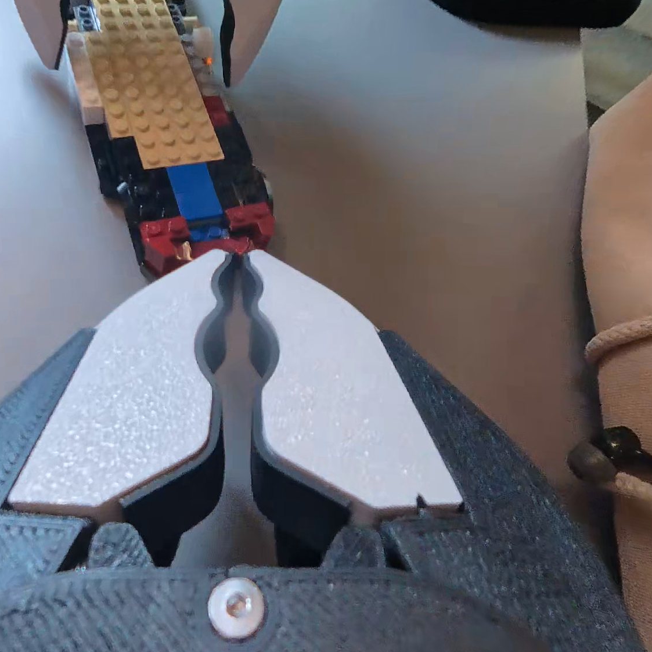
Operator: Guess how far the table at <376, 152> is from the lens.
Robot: 23.2 cm.
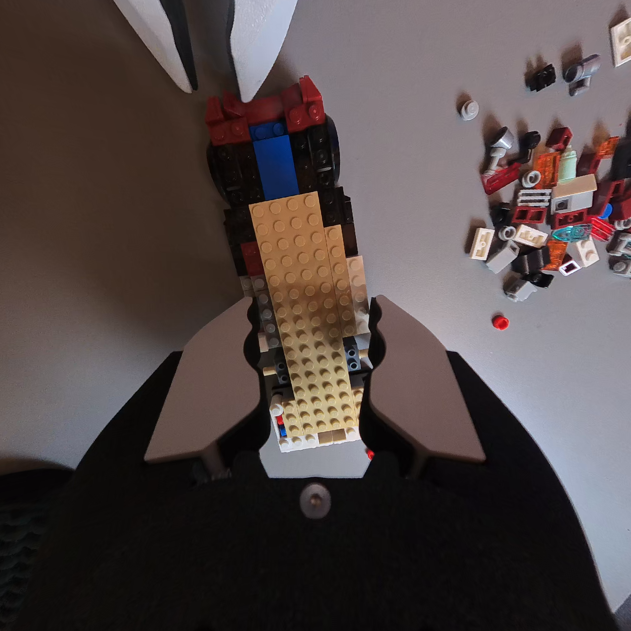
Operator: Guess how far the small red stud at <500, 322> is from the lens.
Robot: 16.0 cm.
